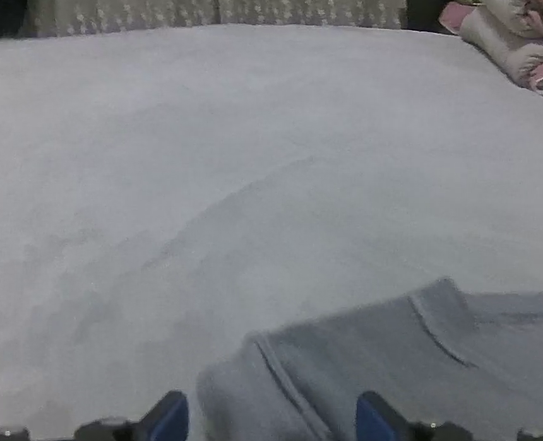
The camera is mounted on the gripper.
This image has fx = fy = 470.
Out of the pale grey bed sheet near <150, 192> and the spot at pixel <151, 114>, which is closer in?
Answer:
The pale grey bed sheet near <150, 192> is nearer.
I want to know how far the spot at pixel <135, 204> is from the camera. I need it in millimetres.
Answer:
Estimated at 358 millimetres.
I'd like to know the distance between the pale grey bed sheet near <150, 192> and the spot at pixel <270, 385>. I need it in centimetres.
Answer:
My estimate is 22 centimetres.
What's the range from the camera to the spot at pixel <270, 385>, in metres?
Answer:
About 0.19 metres.
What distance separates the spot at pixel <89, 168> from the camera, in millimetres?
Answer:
424 millimetres, roughly.
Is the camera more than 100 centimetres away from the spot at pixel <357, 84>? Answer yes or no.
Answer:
no
